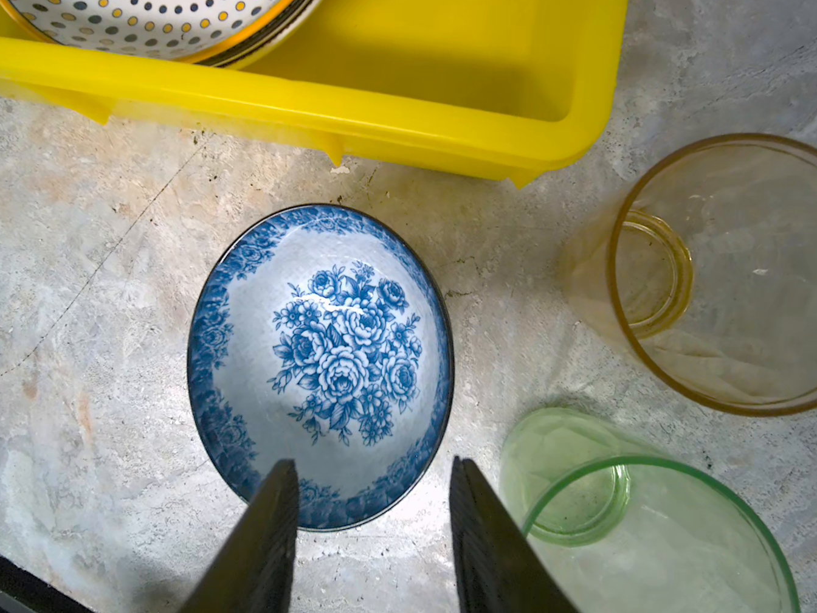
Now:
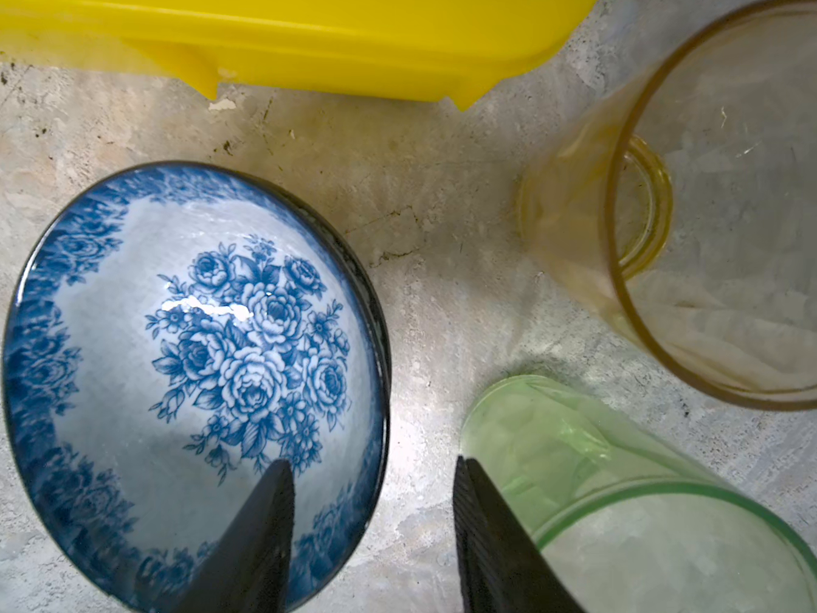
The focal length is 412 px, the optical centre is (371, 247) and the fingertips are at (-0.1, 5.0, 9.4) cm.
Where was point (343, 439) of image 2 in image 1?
[411, 418]
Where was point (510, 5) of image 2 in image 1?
[549, 130]
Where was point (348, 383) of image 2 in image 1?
[418, 378]
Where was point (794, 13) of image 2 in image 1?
[745, 145]
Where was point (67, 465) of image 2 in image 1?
[217, 404]
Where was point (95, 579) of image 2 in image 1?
[230, 484]
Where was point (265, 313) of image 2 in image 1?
[358, 321]
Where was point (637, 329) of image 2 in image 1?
[646, 362]
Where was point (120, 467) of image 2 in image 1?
[247, 416]
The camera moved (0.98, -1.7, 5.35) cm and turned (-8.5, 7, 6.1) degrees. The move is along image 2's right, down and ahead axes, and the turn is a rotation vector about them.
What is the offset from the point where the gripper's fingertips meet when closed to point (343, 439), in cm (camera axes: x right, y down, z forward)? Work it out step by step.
Same point in image 1: (411, 418)
Lens distortion: small
With the camera's turn undone = (411, 418) rotated by (8.5, -7, -6.1) degrees = (374, 347)
Parallax in y = 347 - 439 = -92 px
Pixels from centre = 347 - 247 = 100 px
Depth = (focal length · move down - pixels from centre · move ahead) / parallax = (412 · (-1.7) - 100 · 5.35) / (-92) = (-700.4 - 535) / (-92) = -1235.4 / (-92) = 13.4 cm
Right of the camera ≈ -0.9 cm
Down from the camera ≈ 5.9 cm
Offset = (right, down, depth) - fingertips = (-0.9, 5.9, 13.4) - (-0.1, 5.0, 9.4) = (-0.8, 0.9, 4.0) cm
Would closing now pinch that exact spot? no
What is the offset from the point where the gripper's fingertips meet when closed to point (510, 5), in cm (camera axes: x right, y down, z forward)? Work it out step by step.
Same point in image 1: (549, 130)
Lens distortion: small
With the camera's turn undone = (549, 130) rotated by (8.5, -7, -6.1) degrees = (484, 51)
Parallax in y = 51 - 5 = 46 px
Pixels from centre = 51 - 247 = -196 px
Depth = (focal length · move down - pixels from centre · move ahead) / parallax = (412 · (-1.7) - (-196) · 5.35) / 46 = (-700.4 - (-1048.6)) / 46 = 348.2 / 46 = 7.6 cm
Right of the camera ≈ 2.6 cm
Down from the camera ≈ -4.2 cm
Offset = (right, down, depth) - fingertips = (2.6, -4.2, 7.6) - (-0.1, 5.0, 9.4) = (2.7, -9.2, -1.8) cm
Would closing now pinch that exact spot? no
